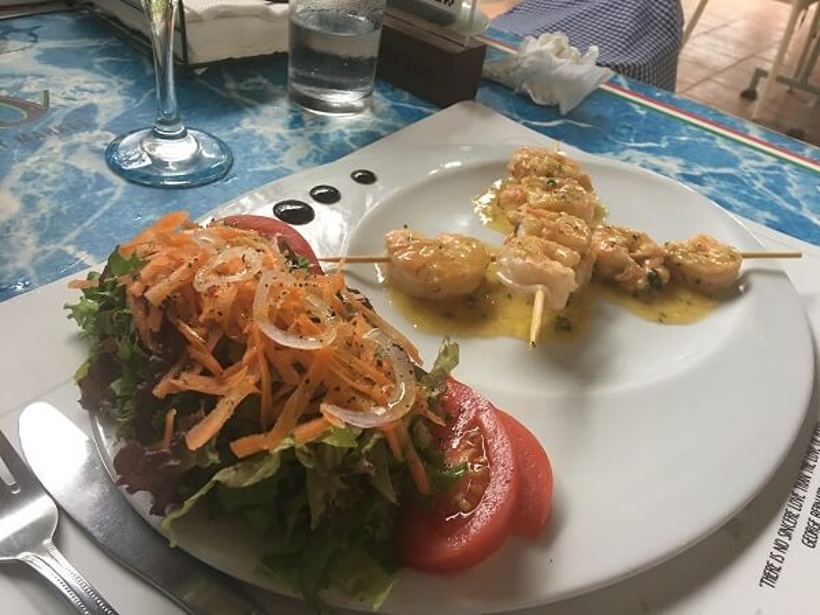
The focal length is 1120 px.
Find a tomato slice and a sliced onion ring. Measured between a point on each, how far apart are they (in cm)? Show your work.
Tomato slice: at (466, 503), depth ≈ 34.6 cm
Sliced onion ring: at (394, 401), depth ≈ 34.5 cm
Gap across the image ≈ 3.9 cm
Depth gap = 34.6 - 34.5 = 0.1 cm
Distance = √(gap across the image² + depth gap²) = √(3.9² + 0.1²) = 3.9 cm
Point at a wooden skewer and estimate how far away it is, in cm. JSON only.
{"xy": [741, 256], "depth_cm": 50.4}
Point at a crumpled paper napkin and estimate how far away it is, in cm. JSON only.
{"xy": [550, 71], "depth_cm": 65.6}
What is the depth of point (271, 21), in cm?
63.2
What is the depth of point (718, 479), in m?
0.387
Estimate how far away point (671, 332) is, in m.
0.483
